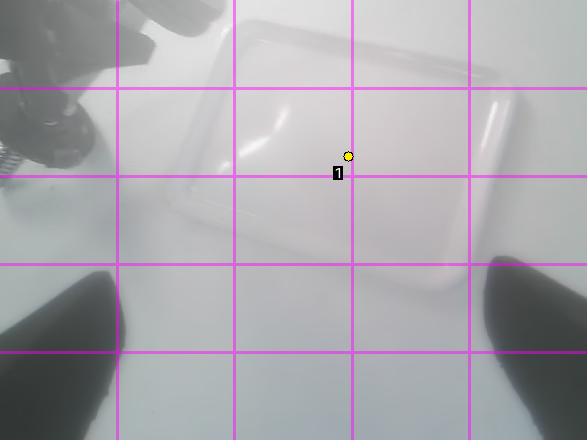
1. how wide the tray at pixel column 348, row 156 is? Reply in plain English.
Close to 264 mm.
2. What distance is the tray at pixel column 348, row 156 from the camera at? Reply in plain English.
That's 389 mm.
